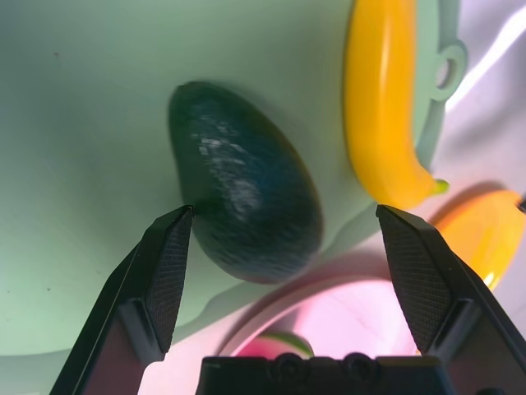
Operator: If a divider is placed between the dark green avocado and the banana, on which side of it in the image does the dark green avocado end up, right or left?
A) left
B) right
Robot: A
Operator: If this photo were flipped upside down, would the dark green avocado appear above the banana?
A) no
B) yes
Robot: B
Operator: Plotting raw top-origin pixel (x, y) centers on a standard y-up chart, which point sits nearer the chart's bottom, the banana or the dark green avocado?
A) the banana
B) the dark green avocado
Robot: A
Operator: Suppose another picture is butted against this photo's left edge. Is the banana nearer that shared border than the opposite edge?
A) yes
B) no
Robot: B
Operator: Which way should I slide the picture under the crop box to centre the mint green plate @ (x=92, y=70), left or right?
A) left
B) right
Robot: B
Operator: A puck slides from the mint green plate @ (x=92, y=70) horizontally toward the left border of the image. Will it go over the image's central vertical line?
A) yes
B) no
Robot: B
